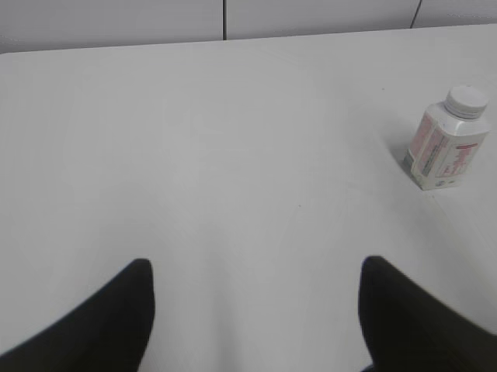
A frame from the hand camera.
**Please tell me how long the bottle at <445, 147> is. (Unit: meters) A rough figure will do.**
0.11 m.

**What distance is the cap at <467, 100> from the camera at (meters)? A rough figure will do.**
0.35 m.

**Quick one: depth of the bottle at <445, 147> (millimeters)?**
360 mm.

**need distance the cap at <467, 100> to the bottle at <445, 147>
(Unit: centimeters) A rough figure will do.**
5 cm.

